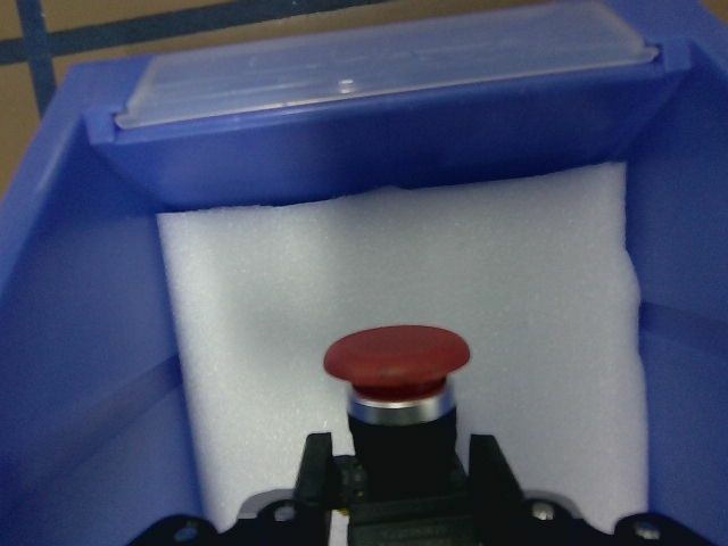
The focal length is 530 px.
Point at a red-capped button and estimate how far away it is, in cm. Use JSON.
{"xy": [390, 363], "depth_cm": 13.7}
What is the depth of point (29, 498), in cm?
11.9
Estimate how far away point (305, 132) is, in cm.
16.3
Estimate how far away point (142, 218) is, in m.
0.18
